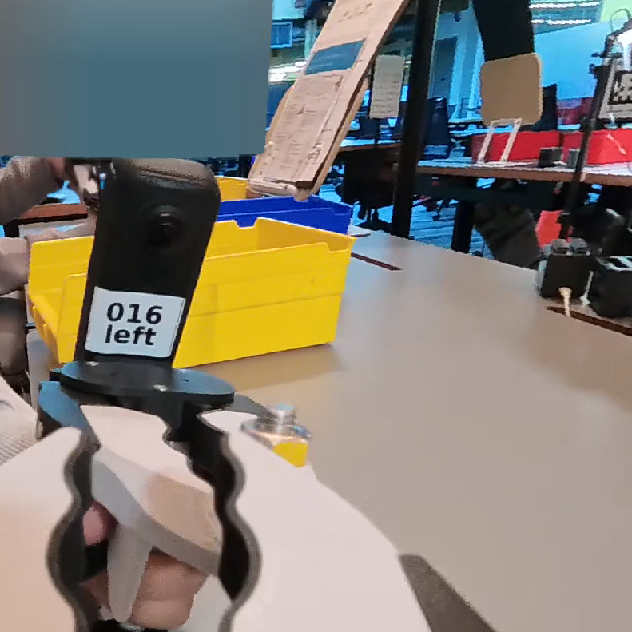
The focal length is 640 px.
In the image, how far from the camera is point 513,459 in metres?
0.463

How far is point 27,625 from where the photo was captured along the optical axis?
0.069 m

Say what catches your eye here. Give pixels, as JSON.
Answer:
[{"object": "nut", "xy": [278, 431]}]

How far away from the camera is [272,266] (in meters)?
0.625

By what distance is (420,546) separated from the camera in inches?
13.89

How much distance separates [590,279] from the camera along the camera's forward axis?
0.850 m

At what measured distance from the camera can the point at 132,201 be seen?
250 mm

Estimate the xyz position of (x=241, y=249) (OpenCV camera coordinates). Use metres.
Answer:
(-0.097, -0.074, 0.816)

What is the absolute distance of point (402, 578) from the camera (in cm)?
9.1

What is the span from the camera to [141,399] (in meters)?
0.234
